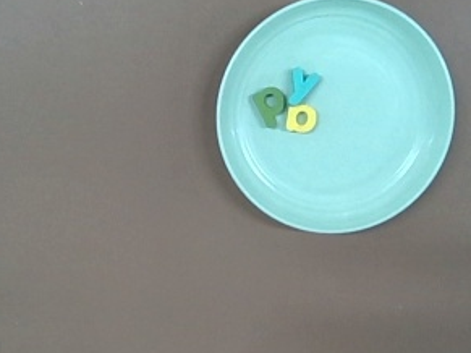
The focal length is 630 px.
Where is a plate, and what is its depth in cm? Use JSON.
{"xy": [345, 175], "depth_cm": 55.4}
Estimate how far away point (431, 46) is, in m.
0.507
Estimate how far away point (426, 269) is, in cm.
57.7
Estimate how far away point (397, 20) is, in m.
0.508
